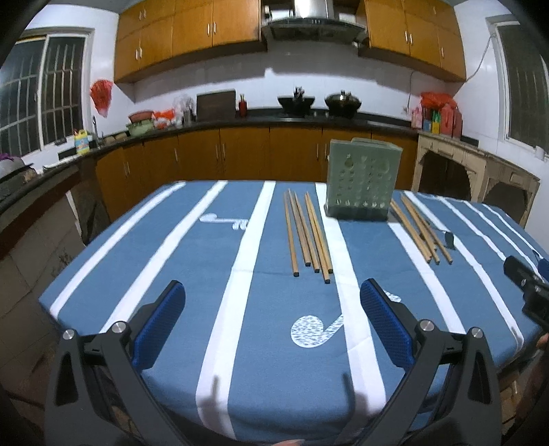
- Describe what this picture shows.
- A kitchen with wooden cupboards and dark counters surrounds a table with a blue and white striped cover, on which there are several wooden sticks and a green container, with black gripper fingers in the foreground.
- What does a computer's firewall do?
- Blocks unwanted network traffic
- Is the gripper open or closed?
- The gripper is open, with its black fingers spread apart.
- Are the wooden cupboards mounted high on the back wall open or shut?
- The wooden cupboards on the back wall are shut.
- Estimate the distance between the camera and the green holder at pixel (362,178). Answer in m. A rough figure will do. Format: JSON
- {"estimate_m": 0.3}
